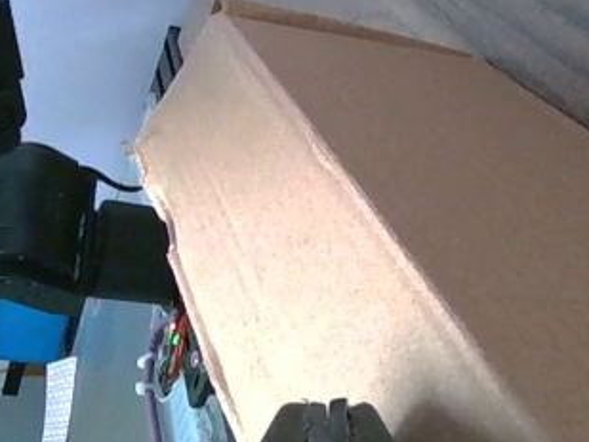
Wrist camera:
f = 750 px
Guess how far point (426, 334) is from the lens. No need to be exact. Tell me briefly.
Seen from the camera, point (426, 334) lies at a depth of 0.09 m.
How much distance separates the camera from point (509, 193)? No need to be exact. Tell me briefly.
Point (509, 193) appears at a camera distance of 0.13 m.
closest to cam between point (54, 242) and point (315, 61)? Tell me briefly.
Of point (54, 242) and point (315, 61), nearest the camera position is point (315, 61).
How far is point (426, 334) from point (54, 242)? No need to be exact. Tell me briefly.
The distance from point (426, 334) to point (54, 242) is 0.36 m.
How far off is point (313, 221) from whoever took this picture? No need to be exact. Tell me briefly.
The camera sees point (313, 221) at a depth of 0.12 m.
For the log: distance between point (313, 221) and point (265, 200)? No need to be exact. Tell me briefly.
The direct distance between point (313, 221) and point (265, 200) works out to 0.02 m.
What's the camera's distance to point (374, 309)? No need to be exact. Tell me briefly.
Point (374, 309) sits 0.10 m from the camera.
